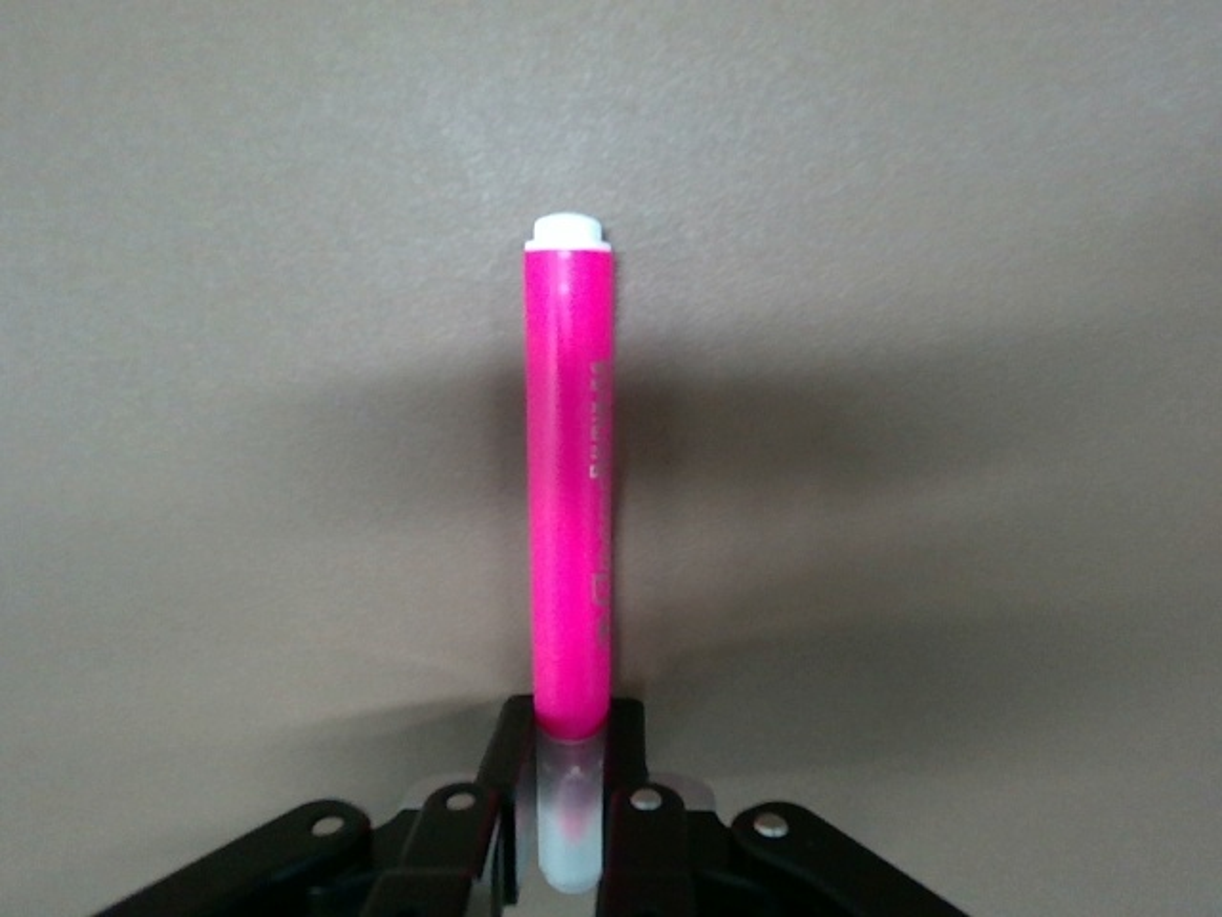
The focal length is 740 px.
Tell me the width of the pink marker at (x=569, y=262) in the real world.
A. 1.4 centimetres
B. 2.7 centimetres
A. 1.4 centimetres
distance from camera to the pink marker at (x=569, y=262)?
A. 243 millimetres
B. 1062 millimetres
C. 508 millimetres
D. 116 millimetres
D. 116 millimetres
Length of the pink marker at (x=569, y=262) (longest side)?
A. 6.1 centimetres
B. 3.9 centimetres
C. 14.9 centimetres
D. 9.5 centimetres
D. 9.5 centimetres
